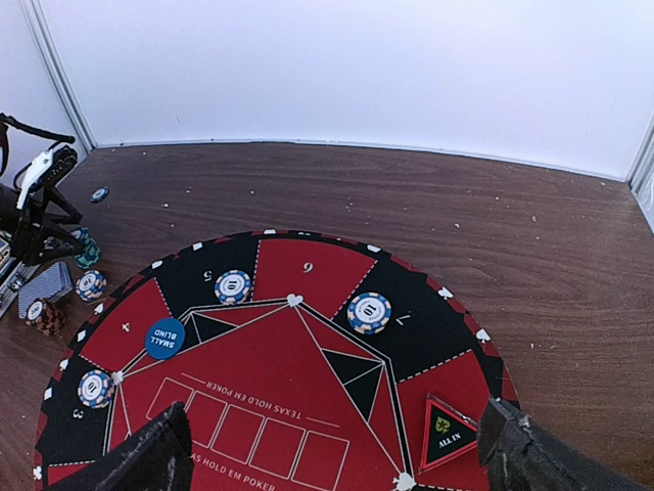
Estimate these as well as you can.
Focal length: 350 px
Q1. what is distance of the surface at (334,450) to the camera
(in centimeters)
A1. 24.4

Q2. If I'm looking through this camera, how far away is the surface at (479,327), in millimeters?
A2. 306

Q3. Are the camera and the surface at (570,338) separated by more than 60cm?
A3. No.

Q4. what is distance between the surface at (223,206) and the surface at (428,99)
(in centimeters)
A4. 34.2

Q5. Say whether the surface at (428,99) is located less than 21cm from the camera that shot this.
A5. No.

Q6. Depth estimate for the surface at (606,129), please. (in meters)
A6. 0.419

